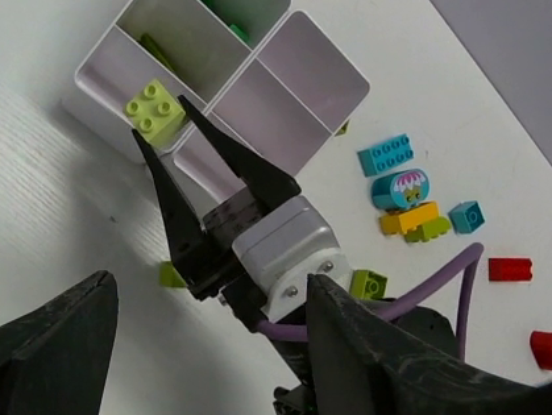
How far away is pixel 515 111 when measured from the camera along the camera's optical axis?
0.774 m

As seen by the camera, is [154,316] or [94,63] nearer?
[94,63]

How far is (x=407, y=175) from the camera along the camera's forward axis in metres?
0.609

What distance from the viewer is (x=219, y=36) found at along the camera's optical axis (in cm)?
41.0

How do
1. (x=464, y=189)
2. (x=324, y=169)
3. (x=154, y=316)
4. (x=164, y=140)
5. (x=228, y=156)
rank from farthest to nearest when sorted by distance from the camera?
(x=464, y=189)
(x=324, y=169)
(x=154, y=316)
(x=164, y=140)
(x=228, y=156)

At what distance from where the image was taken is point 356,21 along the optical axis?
2.064 feet

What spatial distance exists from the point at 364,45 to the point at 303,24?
231 millimetres

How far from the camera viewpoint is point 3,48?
416 mm

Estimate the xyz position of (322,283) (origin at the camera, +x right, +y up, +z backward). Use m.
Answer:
(0.012, -0.020, -0.136)

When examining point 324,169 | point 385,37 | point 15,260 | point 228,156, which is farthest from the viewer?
point 385,37

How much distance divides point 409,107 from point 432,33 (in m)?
0.114

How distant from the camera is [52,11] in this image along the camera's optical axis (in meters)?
0.440

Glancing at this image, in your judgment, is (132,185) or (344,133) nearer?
(132,185)

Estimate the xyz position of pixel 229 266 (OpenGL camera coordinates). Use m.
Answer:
(-0.026, -0.033, -0.282)

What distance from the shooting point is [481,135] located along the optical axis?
2.410 ft

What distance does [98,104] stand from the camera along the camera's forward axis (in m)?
0.389

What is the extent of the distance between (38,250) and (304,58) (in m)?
0.280

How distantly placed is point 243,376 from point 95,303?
41.4 cm

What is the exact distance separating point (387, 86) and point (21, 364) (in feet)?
2.035

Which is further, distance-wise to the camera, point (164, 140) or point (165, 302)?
point (165, 302)

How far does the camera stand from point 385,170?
608 millimetres

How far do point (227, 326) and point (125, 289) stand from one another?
0.109 m

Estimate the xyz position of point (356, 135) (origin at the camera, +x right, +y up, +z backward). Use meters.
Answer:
(0.092, 0.084, -0.615)
